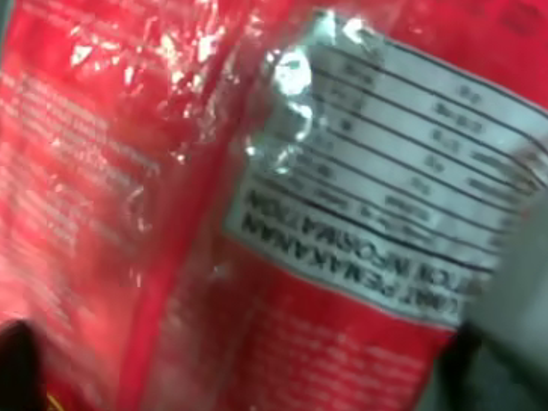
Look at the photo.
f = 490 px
Prompt: Where does the bag at pixel (281, 135) sit laterally compared with the fingertips? A rough figure will do.
Response: right 6 mm

